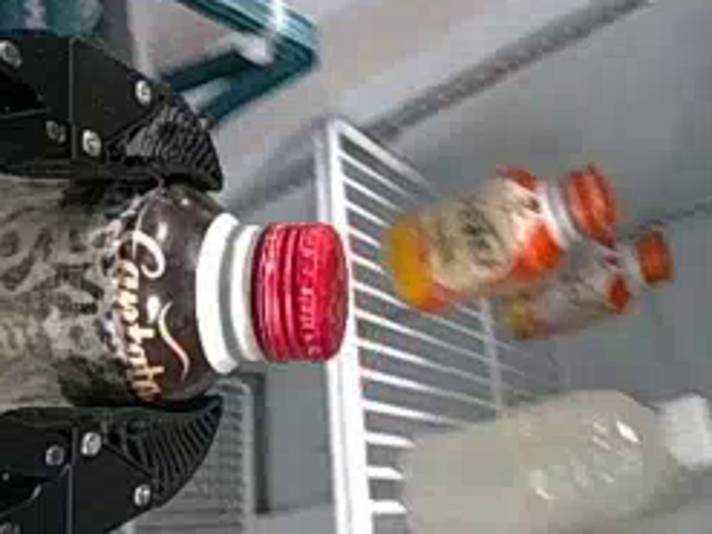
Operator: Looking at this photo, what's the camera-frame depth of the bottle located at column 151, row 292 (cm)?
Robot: 15.7 cm.
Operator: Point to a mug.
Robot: I can't tell, because I don't see any mug.
